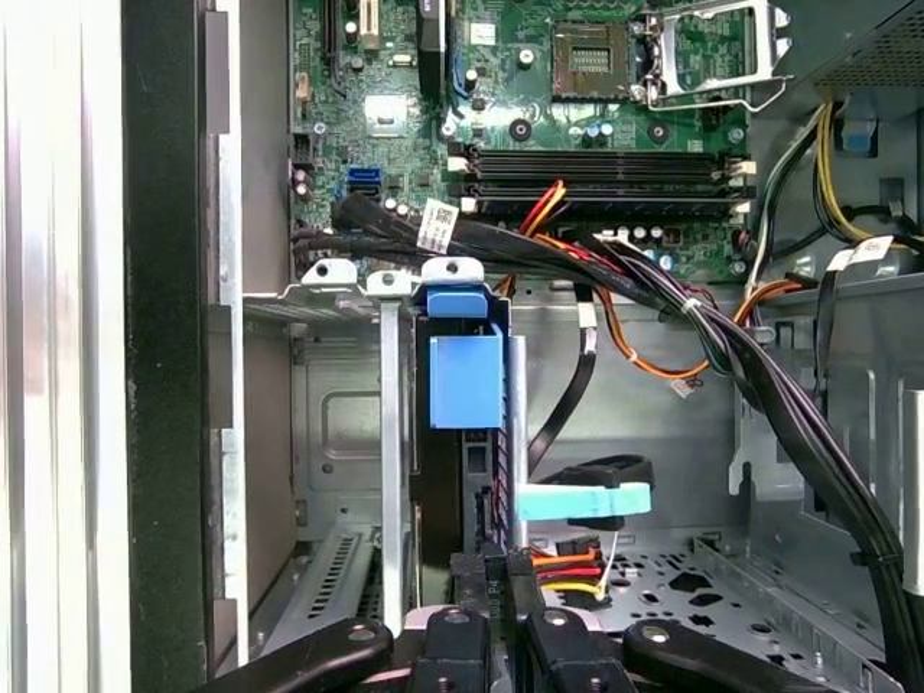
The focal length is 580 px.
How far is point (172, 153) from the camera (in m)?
0.140
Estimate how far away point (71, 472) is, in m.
0.305
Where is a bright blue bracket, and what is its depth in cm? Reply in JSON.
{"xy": [540, 501], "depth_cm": 12.9}
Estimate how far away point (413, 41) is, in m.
0.296
